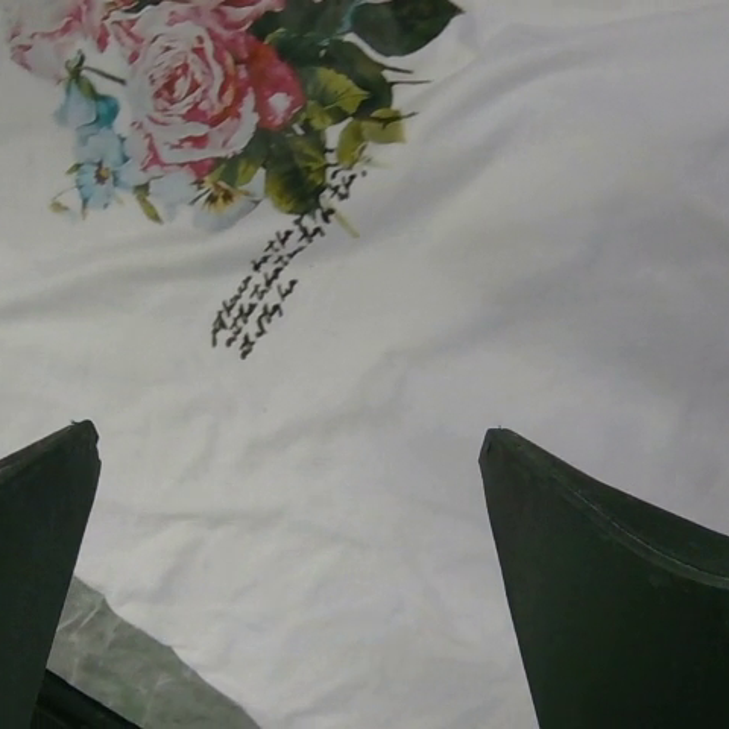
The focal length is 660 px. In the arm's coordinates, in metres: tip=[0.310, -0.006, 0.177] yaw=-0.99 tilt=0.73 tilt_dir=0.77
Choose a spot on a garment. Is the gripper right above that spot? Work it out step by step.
Garment: pixel (618, 266)
Going straight down, the gripper lands at: (359, 346)
Offset right in the picture: about 0.112 m
Offset up in the picture: about 0.038 m
Picture right, in the arm's axes = (cos(yaw), sin(yaw)) = (cos(-0.99), sin(-0.99)) = (0.549, -0.836)
Picture up, in the arm's axes = (-sin(yaw), cos(yaw)) = (0.836, 0.549)
Move = offset right * picture right + offset up * picture up = 0.112 * (0.549, -0.836) + 0.038 * (0.836, 0.549) = (0.093, -0.073) m
Goal = tip + move = (0.310, -0.006) + (0.093, -0.073) = (0.403, -0.079) m
Distance to move = sqrt(0.093^2 + (-0.073)^2) = 0.118 m
Lined up (within 0.02 m)? 0.118 >= 0.02, so no
